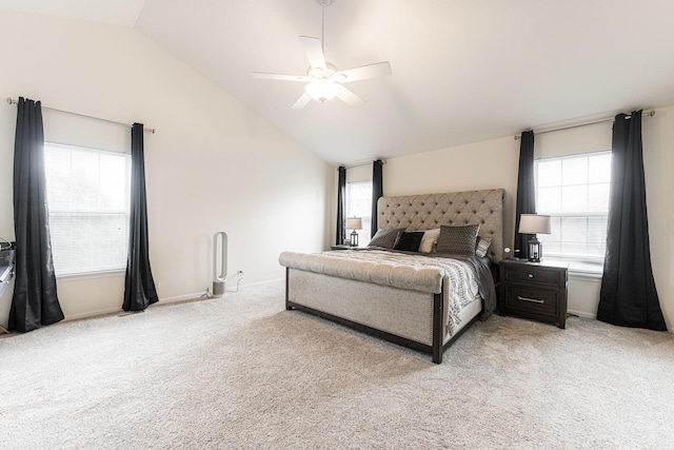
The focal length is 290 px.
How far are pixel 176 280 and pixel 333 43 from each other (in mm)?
3746

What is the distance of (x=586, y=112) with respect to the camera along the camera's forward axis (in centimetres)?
333

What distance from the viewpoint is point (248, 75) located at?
4.06 meters

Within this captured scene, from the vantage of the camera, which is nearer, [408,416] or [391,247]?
[408,416]

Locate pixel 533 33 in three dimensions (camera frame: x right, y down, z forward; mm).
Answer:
(1759, -1717, 2566)

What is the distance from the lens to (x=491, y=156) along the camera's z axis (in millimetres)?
4203

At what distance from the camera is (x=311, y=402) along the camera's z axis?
1853 mm

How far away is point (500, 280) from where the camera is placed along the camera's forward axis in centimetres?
354

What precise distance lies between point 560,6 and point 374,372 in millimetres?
3284

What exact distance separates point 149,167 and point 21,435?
10.2ft

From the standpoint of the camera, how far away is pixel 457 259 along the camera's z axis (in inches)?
127

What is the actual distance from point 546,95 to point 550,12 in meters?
1.05

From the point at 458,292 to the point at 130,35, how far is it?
16.2ft

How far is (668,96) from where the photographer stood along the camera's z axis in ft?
9.56

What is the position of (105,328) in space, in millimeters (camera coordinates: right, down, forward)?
(-2482, 1108, 3076)

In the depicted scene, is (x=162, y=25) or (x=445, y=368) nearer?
(x=445, y=368)

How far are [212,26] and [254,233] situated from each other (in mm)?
2981

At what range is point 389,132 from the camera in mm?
4570

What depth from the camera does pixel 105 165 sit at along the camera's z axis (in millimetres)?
3580

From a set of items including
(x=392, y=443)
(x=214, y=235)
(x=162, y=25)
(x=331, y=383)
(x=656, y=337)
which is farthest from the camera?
(x=214, y=235)

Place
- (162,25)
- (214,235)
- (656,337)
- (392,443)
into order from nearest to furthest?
(392,443) < (656,337) < (162,25) < (214,235)

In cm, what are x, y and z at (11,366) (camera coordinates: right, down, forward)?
(-259, 112, 227)

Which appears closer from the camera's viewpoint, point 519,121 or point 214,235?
point 519,121
